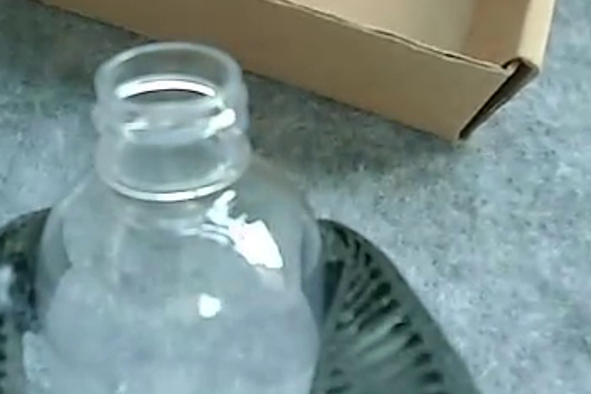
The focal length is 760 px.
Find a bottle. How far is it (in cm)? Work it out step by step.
Pixel: (179, 293)
Edge pixels: (37, 269), (320, 269)
Size in pixels = 320 - 37 = 283 px
True size ~ 4.1 cm
Depth = focal length * true size / size in pixels = 760 * 4.1 / 283 = 11.0 cm
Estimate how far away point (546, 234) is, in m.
0.193
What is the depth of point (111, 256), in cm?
10.7
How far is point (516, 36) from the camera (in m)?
0.174
